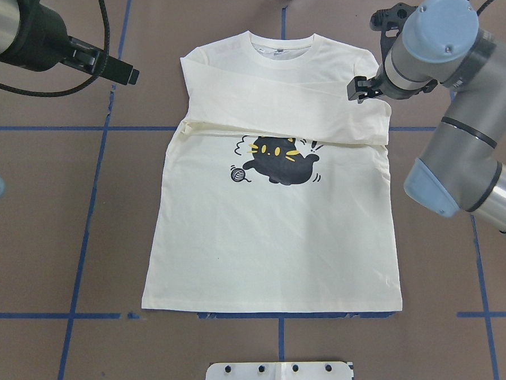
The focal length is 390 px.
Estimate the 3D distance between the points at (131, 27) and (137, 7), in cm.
7.2
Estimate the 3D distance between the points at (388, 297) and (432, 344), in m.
0.114
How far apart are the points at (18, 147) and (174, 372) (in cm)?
59.7
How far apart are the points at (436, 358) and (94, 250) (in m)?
0.697
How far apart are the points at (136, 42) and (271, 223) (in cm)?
57.0
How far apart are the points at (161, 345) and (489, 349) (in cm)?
61.3
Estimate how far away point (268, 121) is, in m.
0.897
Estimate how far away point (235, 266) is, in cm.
78.8
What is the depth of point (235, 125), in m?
0.890
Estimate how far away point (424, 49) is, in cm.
46.4
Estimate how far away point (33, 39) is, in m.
0.414
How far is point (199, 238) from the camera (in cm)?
80.5
